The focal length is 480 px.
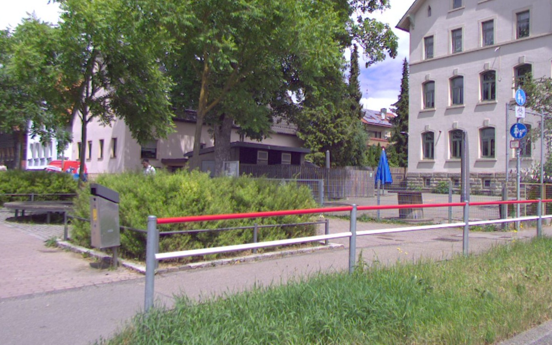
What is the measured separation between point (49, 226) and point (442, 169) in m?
29.7

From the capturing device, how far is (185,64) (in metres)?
8.91

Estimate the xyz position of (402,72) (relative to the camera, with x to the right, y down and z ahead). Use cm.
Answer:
(1330, -1009, 4982)

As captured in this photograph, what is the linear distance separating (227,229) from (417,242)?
4.48m

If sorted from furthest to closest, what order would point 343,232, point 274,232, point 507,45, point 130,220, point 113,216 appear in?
point 507,45 > point 343,232 > point 274,232 > point 130,220 > point 113,216

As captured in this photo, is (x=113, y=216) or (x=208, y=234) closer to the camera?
(x=113, y=216)

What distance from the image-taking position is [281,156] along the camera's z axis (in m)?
29.0

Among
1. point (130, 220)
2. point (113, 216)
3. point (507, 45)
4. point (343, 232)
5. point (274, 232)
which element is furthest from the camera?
point (507, 45)

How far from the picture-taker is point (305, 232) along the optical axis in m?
8.77

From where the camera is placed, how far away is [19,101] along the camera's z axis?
16.1m

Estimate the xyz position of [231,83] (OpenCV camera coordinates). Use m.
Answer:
(-0.84, -1.62, 8.94)

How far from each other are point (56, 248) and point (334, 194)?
745 inches

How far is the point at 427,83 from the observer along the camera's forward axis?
3697cm

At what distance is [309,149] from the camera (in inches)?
1467

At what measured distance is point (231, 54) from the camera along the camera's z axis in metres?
8.92

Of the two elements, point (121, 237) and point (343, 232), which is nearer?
point (121, 237)

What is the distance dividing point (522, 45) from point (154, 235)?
31.0 meters

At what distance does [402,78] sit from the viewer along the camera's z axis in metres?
49.9

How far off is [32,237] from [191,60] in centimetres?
473

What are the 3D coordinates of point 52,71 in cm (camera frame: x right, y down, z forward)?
(-516, -225, 1100)

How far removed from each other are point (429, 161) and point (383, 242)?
91.8 feet

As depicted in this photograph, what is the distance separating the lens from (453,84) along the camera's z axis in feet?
115

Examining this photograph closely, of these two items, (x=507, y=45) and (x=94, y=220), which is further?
(x=507, y=45)
